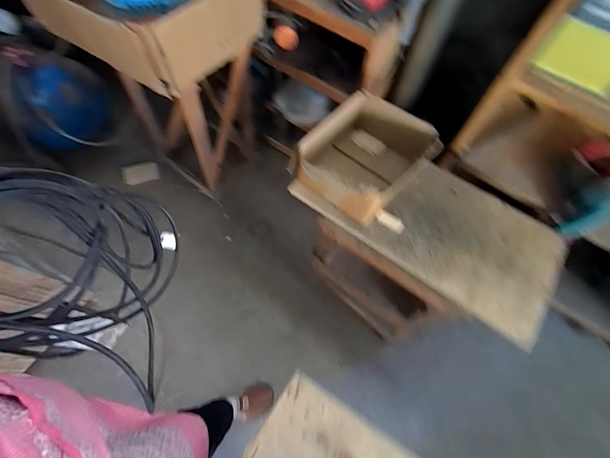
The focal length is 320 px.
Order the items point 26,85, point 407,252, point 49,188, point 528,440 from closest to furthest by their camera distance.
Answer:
1. point 49,188
2. point 407,252
3. point 26,85
4. point 528,440

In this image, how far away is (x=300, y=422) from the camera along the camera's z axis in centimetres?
51.9

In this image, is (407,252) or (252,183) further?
(252,183)

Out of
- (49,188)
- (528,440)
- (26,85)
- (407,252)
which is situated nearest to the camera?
(49,188)

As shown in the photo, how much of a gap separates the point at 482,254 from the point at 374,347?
617mm

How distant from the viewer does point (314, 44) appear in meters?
1.013

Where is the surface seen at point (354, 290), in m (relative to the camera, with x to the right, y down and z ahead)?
(0.157, 0.196, 1.008)

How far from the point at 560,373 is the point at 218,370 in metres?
1.254

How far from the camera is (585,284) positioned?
1196 millimetres

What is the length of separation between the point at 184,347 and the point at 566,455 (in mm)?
1335

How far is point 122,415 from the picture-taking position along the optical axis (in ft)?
2.113

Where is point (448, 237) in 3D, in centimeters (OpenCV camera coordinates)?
(34.4, 2.0, 76.2)

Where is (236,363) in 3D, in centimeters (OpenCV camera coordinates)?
(-24.6, 48.0, 112.8)

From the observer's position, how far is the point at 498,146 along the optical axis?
956 mm

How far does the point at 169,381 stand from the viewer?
1082 mm

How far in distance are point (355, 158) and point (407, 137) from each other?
0.145m

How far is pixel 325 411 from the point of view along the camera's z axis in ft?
1.727

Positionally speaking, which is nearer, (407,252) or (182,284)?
(407,252)

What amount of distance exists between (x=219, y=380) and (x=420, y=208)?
88.2 centimetres

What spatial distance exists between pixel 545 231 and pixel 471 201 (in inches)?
7.53

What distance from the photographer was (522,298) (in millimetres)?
689

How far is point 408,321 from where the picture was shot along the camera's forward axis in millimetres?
900

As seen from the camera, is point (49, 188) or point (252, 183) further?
point (252, 183)
